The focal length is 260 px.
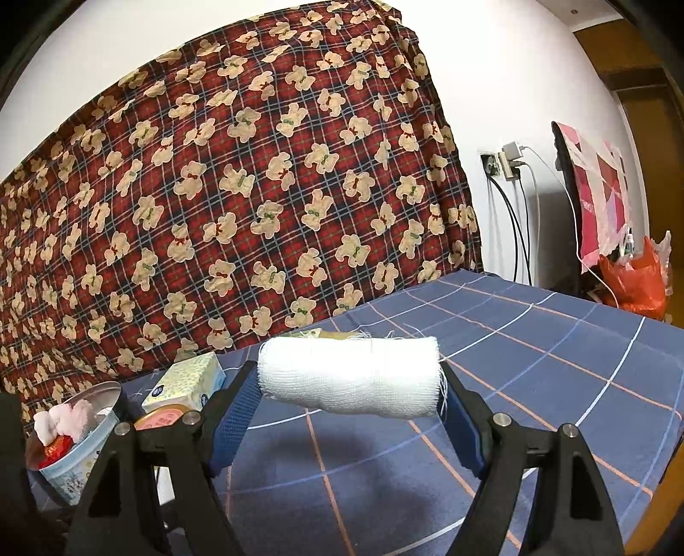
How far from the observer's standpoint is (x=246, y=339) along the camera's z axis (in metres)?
0.54

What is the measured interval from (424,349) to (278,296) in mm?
469

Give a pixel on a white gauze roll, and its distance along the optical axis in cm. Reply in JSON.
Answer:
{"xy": [351, 377], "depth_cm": 10.0}

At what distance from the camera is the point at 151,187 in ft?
1.27

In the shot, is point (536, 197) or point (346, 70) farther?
point (536, 197)

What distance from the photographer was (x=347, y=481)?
172mm

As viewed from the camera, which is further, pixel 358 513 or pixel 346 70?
pixel 346 70

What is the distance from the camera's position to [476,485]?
132mm

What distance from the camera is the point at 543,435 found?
0.06 metres

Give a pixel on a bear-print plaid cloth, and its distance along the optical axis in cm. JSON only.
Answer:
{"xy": [257, 193], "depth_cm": 47.1}

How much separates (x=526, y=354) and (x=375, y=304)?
0.35 metres

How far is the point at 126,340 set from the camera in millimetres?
431

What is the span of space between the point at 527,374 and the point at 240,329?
1.695ft

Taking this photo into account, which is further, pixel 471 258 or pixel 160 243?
pixel 471 258

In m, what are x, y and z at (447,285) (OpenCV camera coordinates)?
(0.226, -0.021, 0.550)

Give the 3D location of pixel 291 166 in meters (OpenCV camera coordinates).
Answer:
(-0.109, -0.263, 0.484)

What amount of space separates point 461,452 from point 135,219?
600mm

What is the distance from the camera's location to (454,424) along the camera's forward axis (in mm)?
82

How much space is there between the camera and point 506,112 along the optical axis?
599 millimetres
